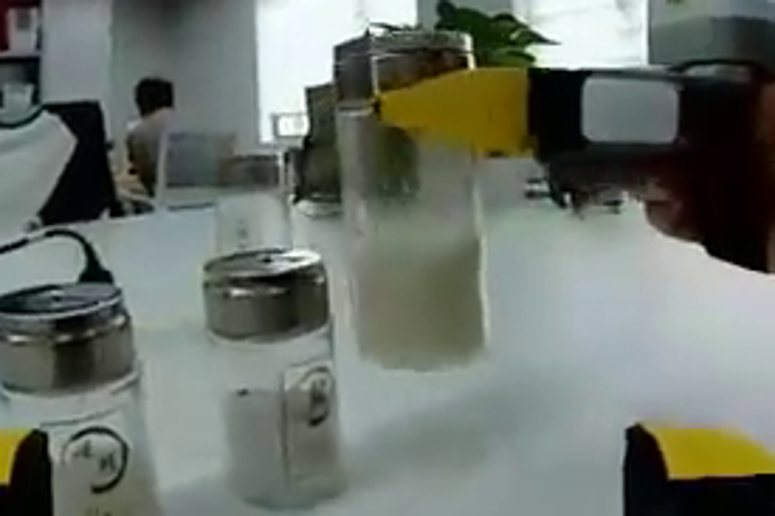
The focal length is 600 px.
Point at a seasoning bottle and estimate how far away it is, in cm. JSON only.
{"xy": [263, 294], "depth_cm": 18.8}
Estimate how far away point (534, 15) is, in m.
2.452
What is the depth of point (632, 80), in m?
0.164
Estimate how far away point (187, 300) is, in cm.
52.2
